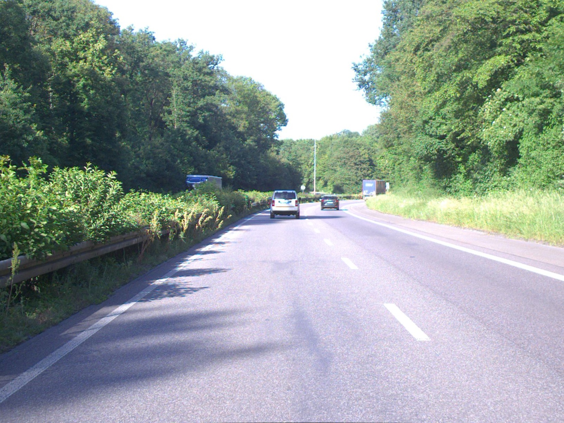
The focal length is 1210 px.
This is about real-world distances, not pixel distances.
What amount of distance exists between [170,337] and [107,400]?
3.95 metres

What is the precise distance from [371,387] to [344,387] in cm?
24

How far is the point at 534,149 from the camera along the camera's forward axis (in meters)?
60.4

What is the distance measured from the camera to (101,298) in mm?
16660

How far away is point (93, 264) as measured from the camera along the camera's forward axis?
18.0 meters

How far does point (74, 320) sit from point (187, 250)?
53.3 feet

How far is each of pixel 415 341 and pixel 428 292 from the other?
19.8 feet

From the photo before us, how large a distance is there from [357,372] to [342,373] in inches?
5.2

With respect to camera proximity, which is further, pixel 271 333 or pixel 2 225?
pixel 2 225

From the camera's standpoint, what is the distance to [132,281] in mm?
20239

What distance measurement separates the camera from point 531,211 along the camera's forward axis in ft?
139

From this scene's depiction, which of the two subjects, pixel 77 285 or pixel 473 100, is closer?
pixel 77 285

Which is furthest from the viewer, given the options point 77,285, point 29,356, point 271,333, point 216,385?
point 77,285

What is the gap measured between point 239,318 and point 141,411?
20.8 ft

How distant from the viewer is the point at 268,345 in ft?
40.0

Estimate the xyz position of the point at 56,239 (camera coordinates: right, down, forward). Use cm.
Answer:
(-274, 33, 1475)

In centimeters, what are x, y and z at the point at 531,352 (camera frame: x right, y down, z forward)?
(242, 136, 1169)

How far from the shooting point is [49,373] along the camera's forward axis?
10.2 metres

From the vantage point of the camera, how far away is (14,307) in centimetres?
1283

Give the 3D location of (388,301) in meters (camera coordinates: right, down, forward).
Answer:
(1.51, 1.27, 17.11)

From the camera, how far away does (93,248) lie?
18525mm

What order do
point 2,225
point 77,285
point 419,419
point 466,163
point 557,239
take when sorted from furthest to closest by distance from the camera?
point 466,163
point 557,239
point 77,285
point 2,225
point 419,419

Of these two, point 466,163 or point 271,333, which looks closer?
point 271,333
